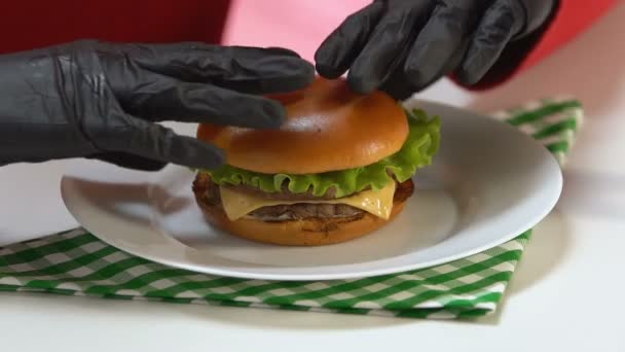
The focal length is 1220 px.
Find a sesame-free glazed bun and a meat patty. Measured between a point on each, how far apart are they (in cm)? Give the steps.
Sesame-free glazed bun: at (317, 132), depth: about 60.0 cm
Meat patty: at (298, 207), depth: about 61.7 cm
Gap in the image plane: about 3.8 cm
Depth gap = 61.7 - 60.0 = 1.7 cm
Straight-line distance = sqrt(gap in the image plane^2 + depth gap^2) = sqrt(3.8^2 + 1.7^2) = 4.2 cm
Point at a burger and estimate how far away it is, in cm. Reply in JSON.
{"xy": [318, 168], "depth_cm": 59.6}
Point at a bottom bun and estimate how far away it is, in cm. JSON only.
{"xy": [297, 227], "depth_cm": 61.4}
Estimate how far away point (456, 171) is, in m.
0.708
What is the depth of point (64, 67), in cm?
57.3
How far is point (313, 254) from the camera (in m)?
0.613
